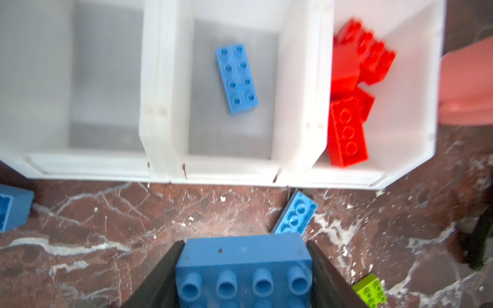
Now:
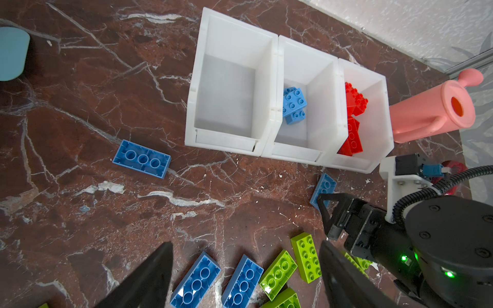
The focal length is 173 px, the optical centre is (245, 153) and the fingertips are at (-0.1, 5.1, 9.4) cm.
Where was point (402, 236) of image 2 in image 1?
out of view
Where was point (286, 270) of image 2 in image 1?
out of view
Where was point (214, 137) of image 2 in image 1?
[69, 164]
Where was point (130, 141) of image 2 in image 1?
out of view
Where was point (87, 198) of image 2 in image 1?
out of view
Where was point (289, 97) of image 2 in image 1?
[229, 68]
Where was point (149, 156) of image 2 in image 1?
out of view
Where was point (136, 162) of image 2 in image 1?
out of view
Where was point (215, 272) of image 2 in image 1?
out of view
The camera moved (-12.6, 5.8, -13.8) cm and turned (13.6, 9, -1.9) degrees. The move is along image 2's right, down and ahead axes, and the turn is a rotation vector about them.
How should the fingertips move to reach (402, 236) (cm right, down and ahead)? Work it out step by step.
Same point in image 1: out of view, so can't triangulate
Depth ≈ 19.8 cm
Right of the camera ≈ 18.1 cm
Down from the camera ≈ 8.9 cm
From the fingertips = (right, down, depth) - fingertips = (18.1, 8.9, 19.8) - (-0.1, 5.1, 9.4) = (18.2, 3.8, 10.4) cm
Between the fingers? no
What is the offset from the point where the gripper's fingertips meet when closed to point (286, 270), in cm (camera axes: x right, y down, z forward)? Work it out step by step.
Same point in image 1: out of view, so can't triangulate
Depth ≈ 28.5 cm
Right of the camera ≈ 6.8 cm
Down from the camera ≈ 18.1 cm
From the fingertips = (right, down, depth) - fingertips = (6.8, 18.1, 28.5) - (-0.1, 5.1, 9.4) = (6.9, 13.0, 19.1) cm
Between the fingers? no
